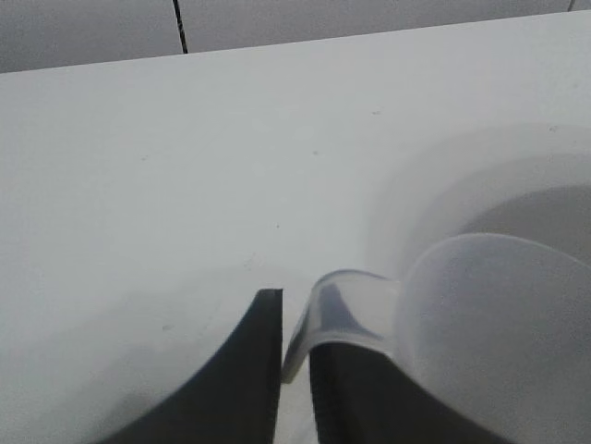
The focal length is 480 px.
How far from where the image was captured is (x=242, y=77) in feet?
1.121

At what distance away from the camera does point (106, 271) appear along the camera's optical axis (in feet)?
0.729

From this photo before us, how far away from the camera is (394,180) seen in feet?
0.855

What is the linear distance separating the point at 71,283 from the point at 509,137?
0.817ft

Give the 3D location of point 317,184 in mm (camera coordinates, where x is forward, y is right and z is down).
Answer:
(260, 9, -14)

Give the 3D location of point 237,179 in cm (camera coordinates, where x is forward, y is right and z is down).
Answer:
(26.5, -3.5, -1.7)

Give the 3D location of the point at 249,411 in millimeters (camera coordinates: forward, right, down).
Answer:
(69, -7, 29)

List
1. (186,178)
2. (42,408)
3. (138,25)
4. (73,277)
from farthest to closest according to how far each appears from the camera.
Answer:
1. (138,25)
2. (186,178)
3. (73,277)
4. (42,408)

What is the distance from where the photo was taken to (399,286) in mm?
204

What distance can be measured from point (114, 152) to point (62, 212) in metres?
0.051

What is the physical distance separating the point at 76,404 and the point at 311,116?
204mm

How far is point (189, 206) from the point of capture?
250 mm

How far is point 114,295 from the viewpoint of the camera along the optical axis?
8.38 inches

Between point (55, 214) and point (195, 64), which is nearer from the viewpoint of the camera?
point (55, 214)

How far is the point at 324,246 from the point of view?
0.752 feet

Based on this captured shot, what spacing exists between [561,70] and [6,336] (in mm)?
366

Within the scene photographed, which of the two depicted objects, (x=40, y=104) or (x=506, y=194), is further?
(x=40, y=104)

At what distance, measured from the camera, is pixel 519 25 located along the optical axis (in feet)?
1.277

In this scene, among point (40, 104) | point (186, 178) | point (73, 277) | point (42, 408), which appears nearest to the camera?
point (42, 408)

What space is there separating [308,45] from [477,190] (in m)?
0.188

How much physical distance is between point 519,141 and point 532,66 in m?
0.093

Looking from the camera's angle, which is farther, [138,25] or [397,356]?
[138,25]

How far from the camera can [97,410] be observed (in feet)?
0.583
